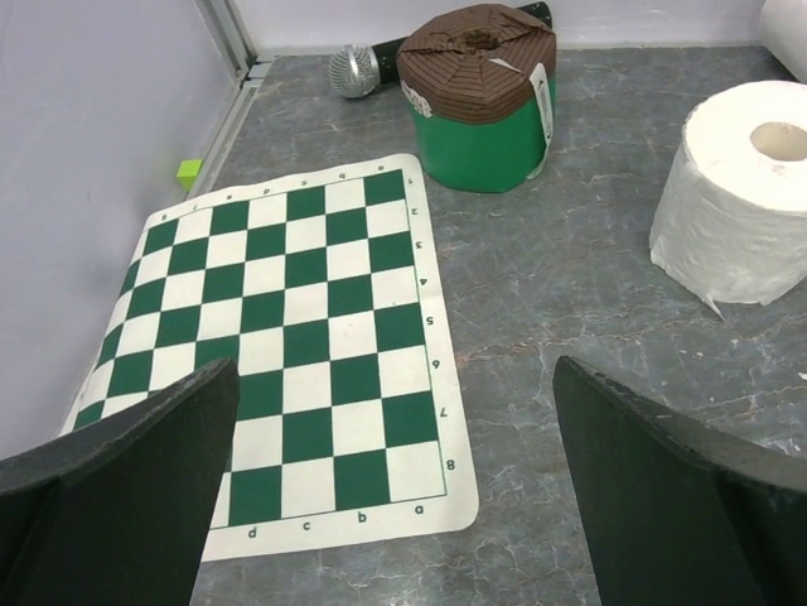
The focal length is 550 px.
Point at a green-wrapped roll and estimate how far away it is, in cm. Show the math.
Pixel: (478, 57)
Edges: (409, 98), (551, 98)
Size in pixels = 551 - 409 = 142 px
Physical size ≈ 10.9 cm
Depth = focal length · physical size / size in pixels = 550 · 10.9 / 142 = 42.2 cm
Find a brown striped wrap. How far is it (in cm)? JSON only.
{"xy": [474, 91], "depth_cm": 39.0}
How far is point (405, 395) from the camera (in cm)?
39.3
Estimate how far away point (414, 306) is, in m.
0.430
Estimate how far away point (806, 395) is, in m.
0.350
